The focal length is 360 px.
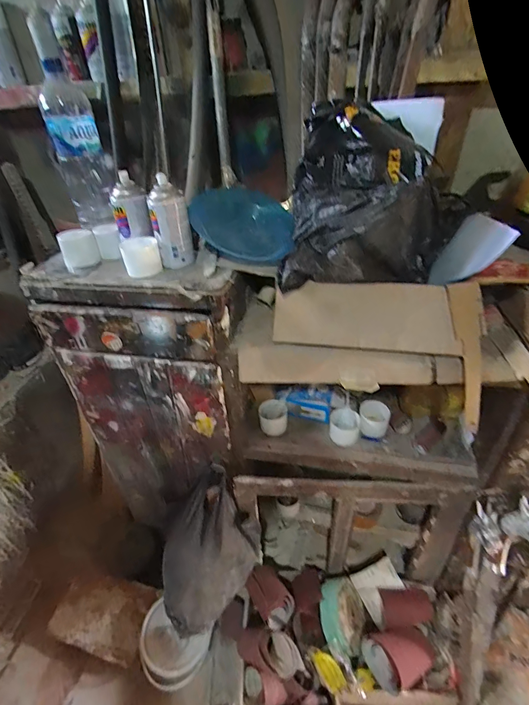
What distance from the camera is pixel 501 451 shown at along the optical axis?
66.9 cm

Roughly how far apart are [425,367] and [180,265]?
0.474 meters

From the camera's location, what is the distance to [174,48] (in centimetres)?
86.0

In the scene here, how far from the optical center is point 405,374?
0.606m

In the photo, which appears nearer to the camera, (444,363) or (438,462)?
(444,363)

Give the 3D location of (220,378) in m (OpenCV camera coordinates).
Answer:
(-0.086, 0.050, 0.695)

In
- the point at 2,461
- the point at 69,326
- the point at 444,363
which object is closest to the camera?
the point at 444,363

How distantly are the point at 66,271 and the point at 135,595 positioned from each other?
93.2 centimetres

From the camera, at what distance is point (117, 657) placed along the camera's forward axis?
953 millimetres

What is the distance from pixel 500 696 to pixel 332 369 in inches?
33.79

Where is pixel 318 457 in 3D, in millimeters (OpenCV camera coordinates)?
(120, 234, 799)

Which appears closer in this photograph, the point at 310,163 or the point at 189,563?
the point at 310,163

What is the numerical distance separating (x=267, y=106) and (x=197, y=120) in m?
0.244

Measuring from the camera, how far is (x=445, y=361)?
0.592 metres

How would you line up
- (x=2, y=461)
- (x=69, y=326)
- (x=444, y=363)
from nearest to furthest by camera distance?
(x=444, y=363)
(x=69, y=326)
(x=2, y=461)

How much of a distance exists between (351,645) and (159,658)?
1.585 ft

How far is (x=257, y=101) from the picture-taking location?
91.9cm

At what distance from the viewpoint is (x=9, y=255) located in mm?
1158

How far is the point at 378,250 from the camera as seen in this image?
604 mm

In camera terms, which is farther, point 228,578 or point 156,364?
point 228,578

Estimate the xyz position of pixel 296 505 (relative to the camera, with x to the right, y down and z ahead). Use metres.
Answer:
(0.084, 0.401, 0.940)

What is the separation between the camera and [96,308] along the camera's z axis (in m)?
0.653

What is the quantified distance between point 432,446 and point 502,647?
55.3 cm
